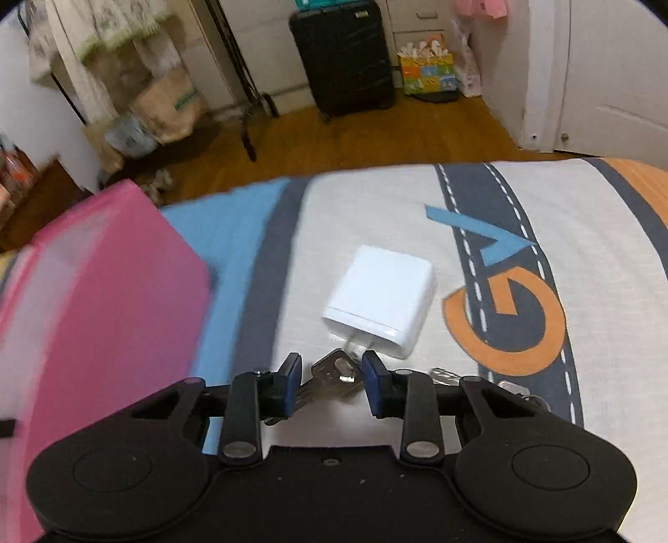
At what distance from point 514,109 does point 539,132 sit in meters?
0.131

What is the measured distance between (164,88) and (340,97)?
778mm

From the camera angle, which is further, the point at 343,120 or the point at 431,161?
the point at 343,120

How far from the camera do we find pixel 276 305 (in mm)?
214

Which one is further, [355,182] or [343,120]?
[343,120]

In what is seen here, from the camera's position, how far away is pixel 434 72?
1.095m

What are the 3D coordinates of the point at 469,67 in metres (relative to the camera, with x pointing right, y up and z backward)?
(0.634, 1.016, -1.030)

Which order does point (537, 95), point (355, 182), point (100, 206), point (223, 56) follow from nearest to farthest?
point (100, 206)
point (355, 182)
point (537, 95)
point (223, 56)

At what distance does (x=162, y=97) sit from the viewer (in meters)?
1.002

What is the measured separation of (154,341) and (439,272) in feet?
0.616

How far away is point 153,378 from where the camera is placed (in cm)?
16.8

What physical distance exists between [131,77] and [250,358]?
1706 millimetres

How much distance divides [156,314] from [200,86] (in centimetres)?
158.1

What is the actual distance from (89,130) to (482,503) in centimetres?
180.5

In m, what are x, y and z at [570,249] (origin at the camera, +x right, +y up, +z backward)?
(0.168, 0.029, -0.168)

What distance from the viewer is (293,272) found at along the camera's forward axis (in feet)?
0.745

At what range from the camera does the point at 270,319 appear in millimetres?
209

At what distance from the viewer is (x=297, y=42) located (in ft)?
3.007

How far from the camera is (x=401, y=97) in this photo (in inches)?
48.46

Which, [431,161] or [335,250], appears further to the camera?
[431,161]

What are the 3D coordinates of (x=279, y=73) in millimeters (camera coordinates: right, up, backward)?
(-236, 1009, -1172)

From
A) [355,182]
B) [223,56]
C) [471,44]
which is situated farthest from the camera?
[223,56]

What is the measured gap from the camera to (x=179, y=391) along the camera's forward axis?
7.9cm
